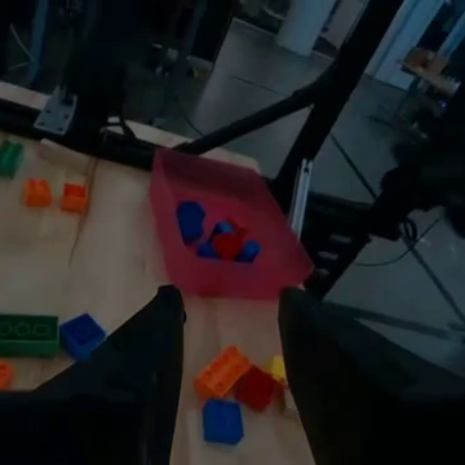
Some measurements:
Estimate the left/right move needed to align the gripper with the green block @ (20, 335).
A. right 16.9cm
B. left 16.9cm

B

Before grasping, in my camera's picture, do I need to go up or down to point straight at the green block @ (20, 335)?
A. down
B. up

A

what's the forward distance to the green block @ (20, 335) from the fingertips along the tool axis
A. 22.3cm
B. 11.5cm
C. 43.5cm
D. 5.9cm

A

